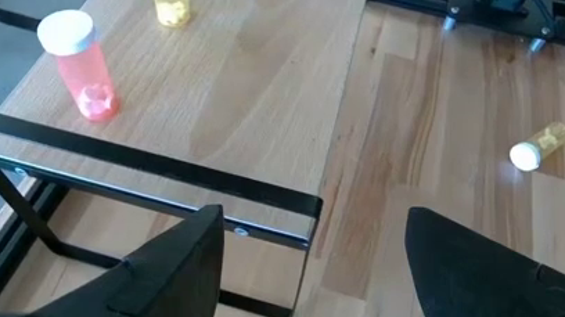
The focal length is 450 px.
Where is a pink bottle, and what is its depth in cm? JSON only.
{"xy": [65, 29], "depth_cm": 22.0}
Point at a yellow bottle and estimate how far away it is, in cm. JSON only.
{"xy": [531, 152], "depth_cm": 42.6}
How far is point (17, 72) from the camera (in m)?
1.555
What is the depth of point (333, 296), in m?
0.360
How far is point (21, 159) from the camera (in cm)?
24.7
